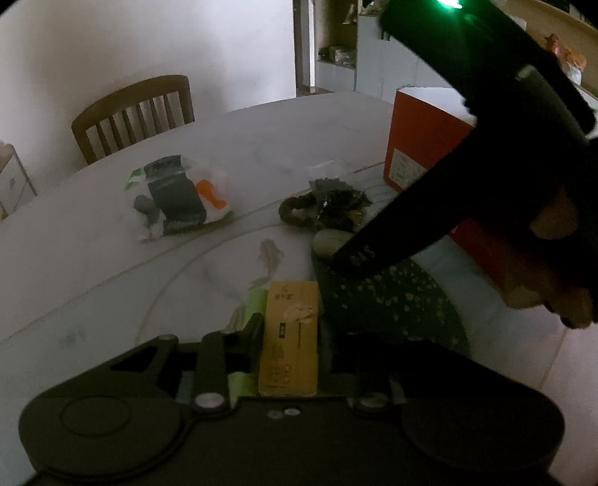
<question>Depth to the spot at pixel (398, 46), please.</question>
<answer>about 1617 millimetres</answer>
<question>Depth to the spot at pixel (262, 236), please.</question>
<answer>about 244 millimetres</answer>
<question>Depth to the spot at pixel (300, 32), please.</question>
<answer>about 2287 millimetres</answer>
